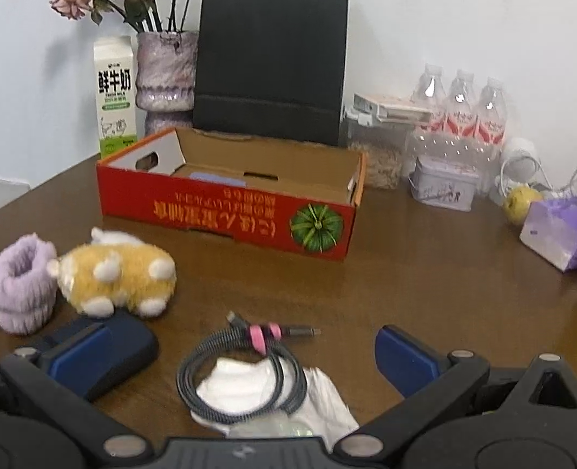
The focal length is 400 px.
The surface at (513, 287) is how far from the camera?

~0.434 meters

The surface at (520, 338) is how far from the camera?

~0.352 meters

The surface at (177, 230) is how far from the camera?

~0.478 meters

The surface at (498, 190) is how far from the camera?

~0.694 meters

